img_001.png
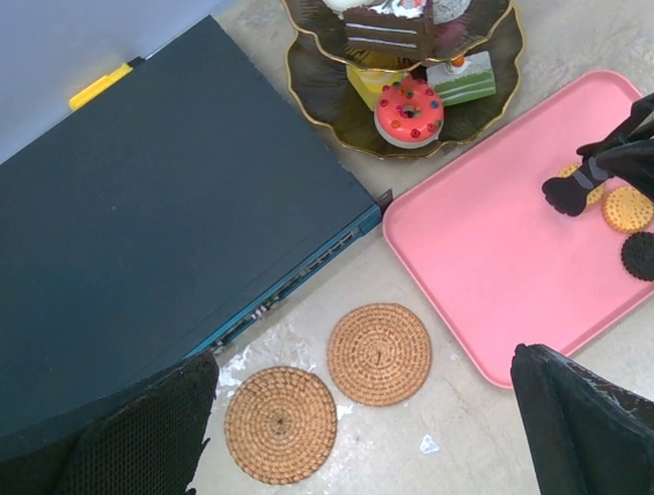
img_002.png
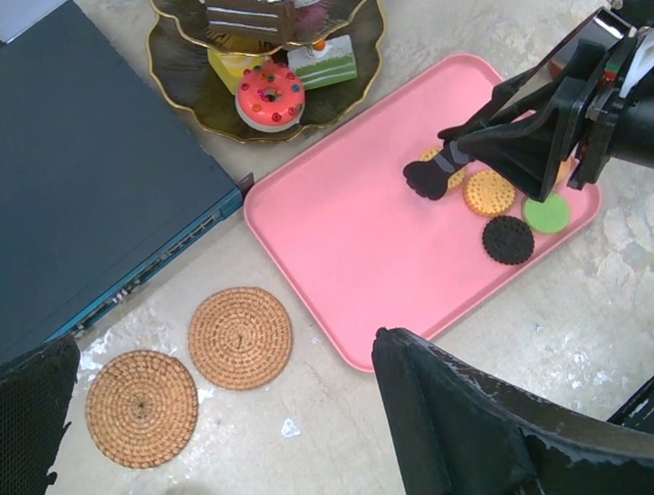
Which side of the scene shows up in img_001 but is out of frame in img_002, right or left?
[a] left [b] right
a
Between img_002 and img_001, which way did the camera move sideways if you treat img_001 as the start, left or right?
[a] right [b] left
a
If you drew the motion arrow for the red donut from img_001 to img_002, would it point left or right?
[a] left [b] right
a
